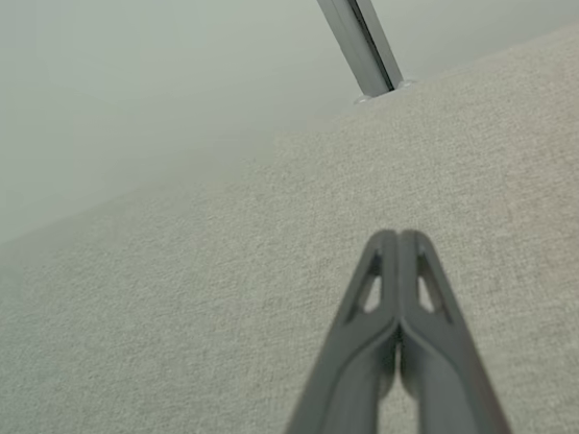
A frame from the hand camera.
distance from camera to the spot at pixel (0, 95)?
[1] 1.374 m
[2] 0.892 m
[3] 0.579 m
2
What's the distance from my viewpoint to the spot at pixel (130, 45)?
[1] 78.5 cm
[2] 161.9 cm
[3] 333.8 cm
1
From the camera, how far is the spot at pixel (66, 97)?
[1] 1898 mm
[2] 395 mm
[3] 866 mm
3
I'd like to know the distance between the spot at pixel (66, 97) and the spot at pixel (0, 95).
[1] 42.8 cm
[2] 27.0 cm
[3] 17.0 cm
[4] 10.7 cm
4
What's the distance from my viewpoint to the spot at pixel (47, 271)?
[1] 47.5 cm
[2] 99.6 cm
1
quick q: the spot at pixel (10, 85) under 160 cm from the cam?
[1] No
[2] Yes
2
